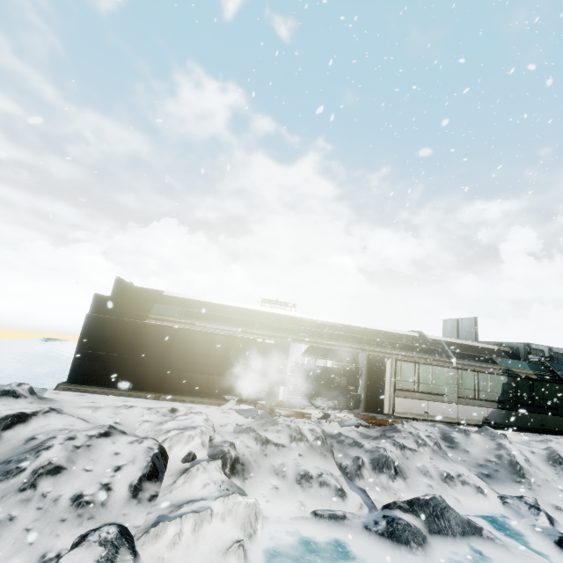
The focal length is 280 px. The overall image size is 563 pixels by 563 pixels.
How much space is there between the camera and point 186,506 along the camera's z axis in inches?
217

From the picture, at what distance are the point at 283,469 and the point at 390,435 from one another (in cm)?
506

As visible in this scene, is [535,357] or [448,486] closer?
[448,486]

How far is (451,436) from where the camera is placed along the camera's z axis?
39.0 feet

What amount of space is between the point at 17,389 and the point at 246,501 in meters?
7.74

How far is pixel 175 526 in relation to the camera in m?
5.00

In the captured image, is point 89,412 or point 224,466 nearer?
point 224,466

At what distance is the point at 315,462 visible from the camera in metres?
8.15

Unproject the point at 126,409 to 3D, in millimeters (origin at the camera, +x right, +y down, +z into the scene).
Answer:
(-4977, 4103, 9023)

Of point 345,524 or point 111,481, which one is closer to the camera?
point 111,481

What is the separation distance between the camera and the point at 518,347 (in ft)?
62.5

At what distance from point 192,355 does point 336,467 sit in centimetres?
713

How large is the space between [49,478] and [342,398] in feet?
56.1

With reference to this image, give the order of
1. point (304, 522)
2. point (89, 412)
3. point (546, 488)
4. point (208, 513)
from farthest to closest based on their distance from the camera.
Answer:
point (546, 488) → point (89, 412) → point (304, 522) → point (208, 513)

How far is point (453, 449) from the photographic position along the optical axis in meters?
11.3

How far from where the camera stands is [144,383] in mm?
11648

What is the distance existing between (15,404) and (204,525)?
262 inches

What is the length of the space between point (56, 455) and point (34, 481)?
60 centimetres

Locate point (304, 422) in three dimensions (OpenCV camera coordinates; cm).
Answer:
(87, 524, 1045)

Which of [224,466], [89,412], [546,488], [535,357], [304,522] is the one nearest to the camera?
[304,522]

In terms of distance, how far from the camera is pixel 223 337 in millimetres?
12648

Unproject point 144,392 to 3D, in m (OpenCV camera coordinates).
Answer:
(-5.36, 4.36, 11.04)

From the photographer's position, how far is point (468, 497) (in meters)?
8.27
